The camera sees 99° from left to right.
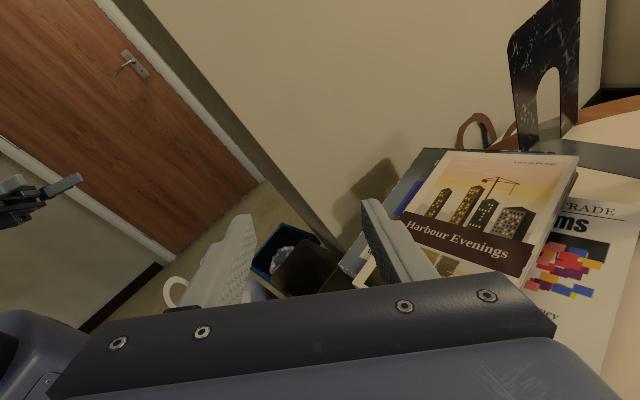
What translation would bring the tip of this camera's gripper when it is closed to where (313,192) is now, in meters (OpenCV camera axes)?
(-0.006, -0.027, 0.372)

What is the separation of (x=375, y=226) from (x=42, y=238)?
216.6 centimetres

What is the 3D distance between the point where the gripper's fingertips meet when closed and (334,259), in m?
0.594

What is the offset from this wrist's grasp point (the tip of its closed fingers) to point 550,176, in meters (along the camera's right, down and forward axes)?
(0.271, -0.040, 0.149)

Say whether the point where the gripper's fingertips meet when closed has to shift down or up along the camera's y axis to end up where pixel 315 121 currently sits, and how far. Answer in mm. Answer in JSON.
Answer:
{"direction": "up", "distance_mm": 153}

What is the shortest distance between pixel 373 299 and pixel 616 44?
1286mm

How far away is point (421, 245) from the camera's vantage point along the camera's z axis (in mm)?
341

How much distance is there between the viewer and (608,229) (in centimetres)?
29.2

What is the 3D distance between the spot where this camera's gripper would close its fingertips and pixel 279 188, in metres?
0.684

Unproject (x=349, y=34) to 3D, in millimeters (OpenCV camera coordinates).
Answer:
(50, -281, 463)

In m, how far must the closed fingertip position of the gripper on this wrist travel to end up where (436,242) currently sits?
0.230

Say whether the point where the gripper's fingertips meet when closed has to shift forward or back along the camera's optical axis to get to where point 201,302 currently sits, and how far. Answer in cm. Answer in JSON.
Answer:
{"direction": "back", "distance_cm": 6.9}

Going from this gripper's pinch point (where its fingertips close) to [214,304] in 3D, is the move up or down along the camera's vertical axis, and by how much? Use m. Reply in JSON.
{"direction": "down", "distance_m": 0.023}

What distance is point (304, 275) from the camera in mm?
845

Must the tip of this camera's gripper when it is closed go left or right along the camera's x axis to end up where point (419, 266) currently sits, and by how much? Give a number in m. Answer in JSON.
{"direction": "right", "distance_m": 0.043}

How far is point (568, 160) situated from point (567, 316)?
172mm

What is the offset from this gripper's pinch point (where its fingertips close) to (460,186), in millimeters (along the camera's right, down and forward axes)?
(199, -31, 209)

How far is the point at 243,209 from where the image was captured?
190.9 centimetres

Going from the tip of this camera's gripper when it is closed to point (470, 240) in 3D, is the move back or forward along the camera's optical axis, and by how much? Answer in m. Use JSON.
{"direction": "forward", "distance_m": 0.149}

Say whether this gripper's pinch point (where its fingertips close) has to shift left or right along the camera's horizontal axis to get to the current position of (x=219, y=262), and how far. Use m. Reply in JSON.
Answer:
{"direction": "left", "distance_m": 0.035}
